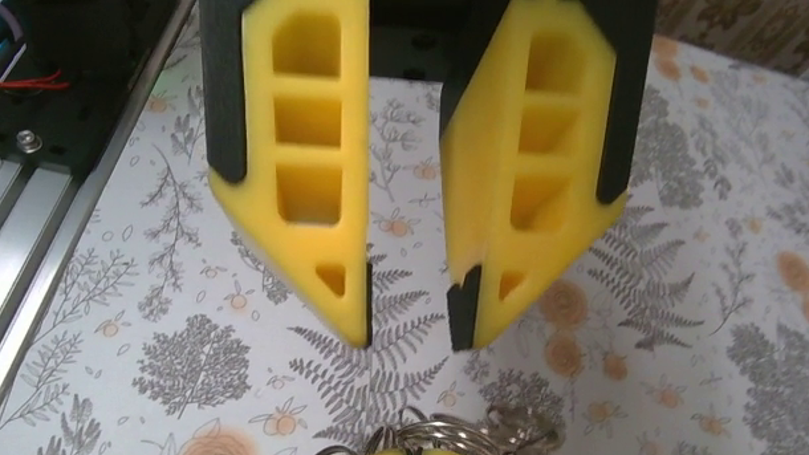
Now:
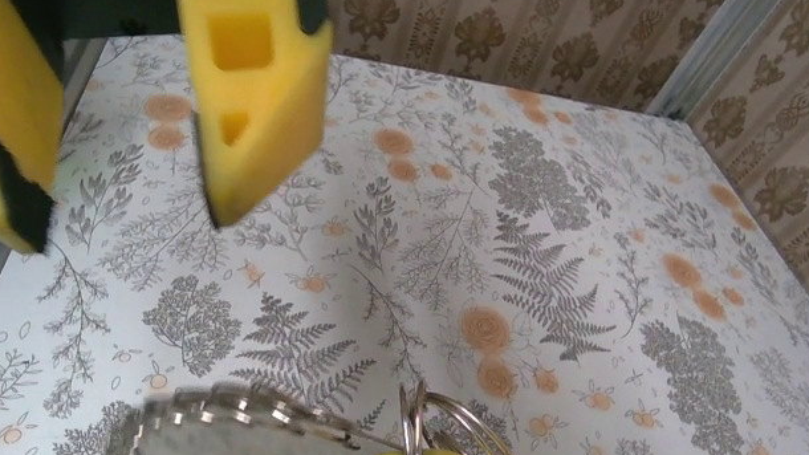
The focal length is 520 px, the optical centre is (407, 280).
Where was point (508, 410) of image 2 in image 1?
[569, 390]
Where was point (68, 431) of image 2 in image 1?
[156, 335]
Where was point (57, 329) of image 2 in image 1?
[155, 236]
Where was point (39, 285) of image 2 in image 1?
[143, 191]
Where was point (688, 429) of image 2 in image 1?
[758, 445]
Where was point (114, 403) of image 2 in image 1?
[198, 316]
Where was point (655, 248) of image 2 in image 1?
[771, 242]
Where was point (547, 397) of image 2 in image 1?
[612, 383]
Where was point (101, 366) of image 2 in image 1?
[189, 278]
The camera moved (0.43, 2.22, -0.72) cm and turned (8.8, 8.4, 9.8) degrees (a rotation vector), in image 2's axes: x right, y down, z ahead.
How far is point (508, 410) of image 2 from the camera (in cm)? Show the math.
Same point in image 1: (569, 390)
Lens distortion: small
With the camera's turn undone = (569, 390) rotated by (-8.8, -8.4, -9.8) degrees = (517, 447)
Disparity in y = 447 - 410 = 37 px
Pixels from centre = 447 - 280 = 167 px
Depth = (focal length * move down - pixels from centre * move ahead) / disparity = (520 * 2.22 - 167 * (-0.72)) / 37 = (1154.4 - (-120.24)) / 37 = 1274.64 / 37 = 34.4 cm
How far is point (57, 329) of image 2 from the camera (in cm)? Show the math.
Same point in image 1: (155, 236)
Lens distortion: small
With the camera's turn undone = (155, 236) rotated by (-8.8, -8.4, -9.8) degrees = (54, 370)
Disparity in y = 370 - 329 = 41 px
Pixels from centre = 370 - 280 = 90 px
Depth = (focal length * move down - pixels from centre * move ahead) / disparity = (520 * 2.22 - 90 * (-0.72)) / 41 = (1154.4 - (-64.8)) / 41 = 1219.2 / 41 = 29.7 cm
